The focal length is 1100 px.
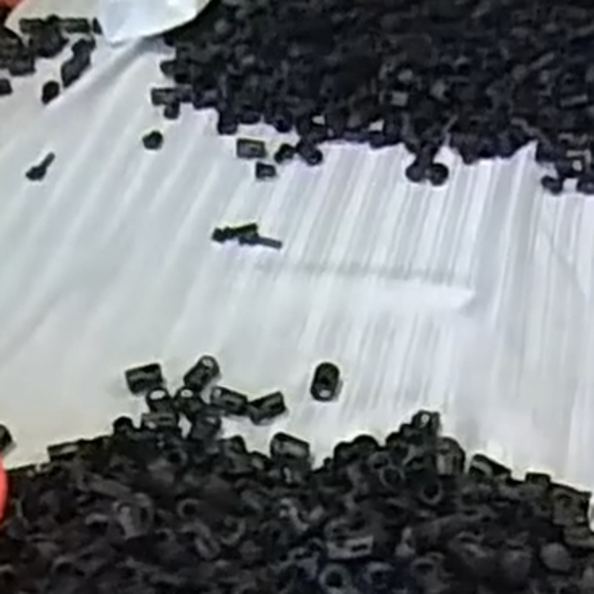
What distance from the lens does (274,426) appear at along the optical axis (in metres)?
0.56

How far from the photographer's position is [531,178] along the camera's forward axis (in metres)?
0.69

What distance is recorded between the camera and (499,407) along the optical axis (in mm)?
553

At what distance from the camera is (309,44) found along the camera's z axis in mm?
774

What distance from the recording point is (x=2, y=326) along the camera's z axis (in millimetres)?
640

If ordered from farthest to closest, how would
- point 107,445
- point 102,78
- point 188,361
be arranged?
point 102,78, point 188,361, point 107,445

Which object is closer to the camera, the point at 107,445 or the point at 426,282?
the point at 107,445

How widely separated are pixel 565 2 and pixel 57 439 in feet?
1.44

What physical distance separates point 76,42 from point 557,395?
1.610ft

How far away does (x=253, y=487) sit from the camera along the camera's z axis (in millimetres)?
513

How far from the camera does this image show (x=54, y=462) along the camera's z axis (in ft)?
1.78

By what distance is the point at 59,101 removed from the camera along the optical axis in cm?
80.7

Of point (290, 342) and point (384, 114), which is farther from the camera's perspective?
point (384, 114)

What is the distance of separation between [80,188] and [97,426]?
0.22 metres

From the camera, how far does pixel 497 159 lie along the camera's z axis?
27.96 inches

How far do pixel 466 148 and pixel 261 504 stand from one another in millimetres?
324

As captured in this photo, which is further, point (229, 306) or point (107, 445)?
point (229, 306)

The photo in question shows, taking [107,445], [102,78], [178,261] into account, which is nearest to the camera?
[107,445]

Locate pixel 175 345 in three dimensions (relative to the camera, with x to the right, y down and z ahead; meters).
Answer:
(-0.067, 0.027, 0.613)

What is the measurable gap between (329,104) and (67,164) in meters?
0.18

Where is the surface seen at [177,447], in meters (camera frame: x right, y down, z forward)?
(-0.059, 0.074, 0.540)

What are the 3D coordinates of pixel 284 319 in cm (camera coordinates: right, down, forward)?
(-0.7, 1.3, 62.3)

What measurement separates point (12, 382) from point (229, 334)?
0.399 feet
